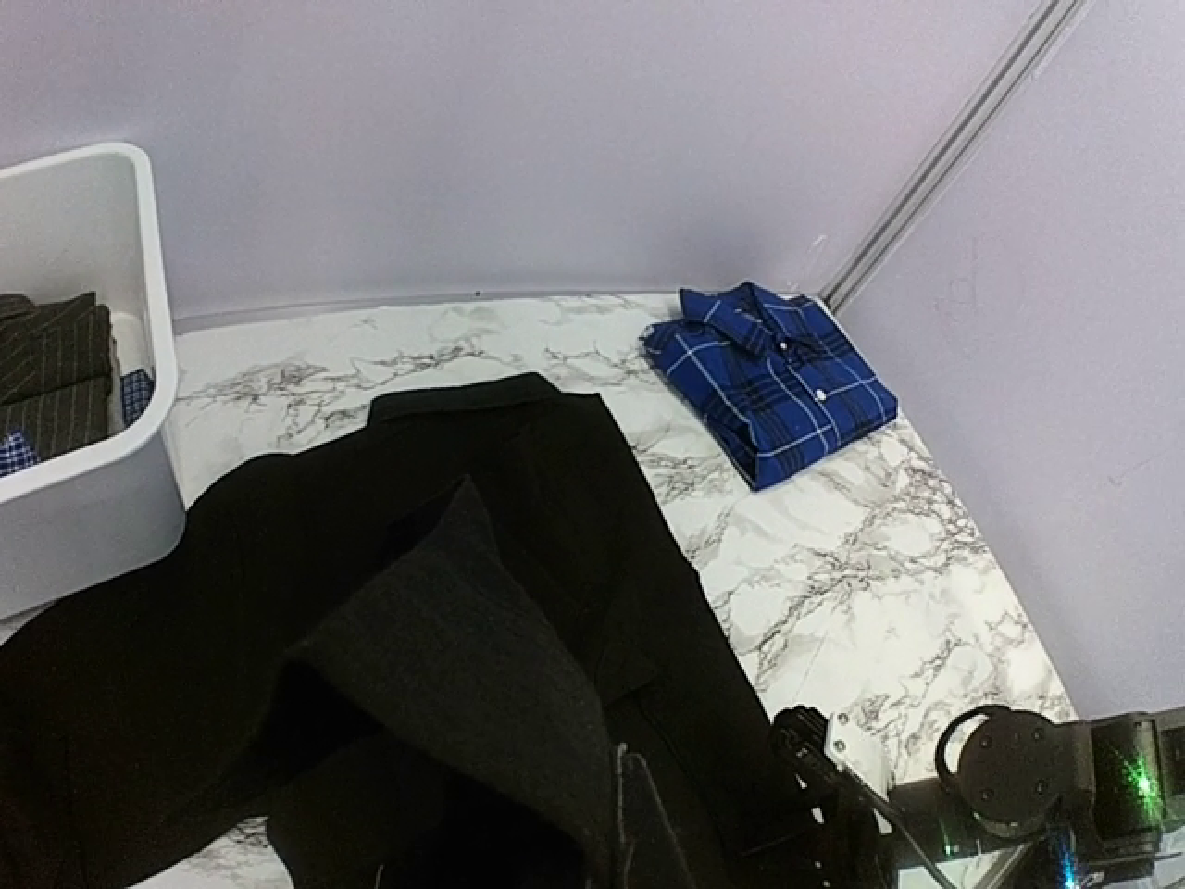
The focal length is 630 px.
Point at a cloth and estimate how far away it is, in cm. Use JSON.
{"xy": [158, 695], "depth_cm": 29.1}
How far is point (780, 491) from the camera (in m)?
0.59
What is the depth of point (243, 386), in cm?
43.8
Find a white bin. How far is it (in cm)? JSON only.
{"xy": [93, 513], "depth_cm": 24.2}
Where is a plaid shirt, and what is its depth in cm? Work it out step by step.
Pixel: (784, 389)
Endpoints: (705, 294), (830, 450)
Apparent size = √((830 - 705)² + (450 - 294)²) = 200 px
Actual size ≈ 21.0 cm
Distance from the camera = focal length × actual size / apparent size = 630 × 21.0 / 200 = 66.2 cm
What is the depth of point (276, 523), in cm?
38.0
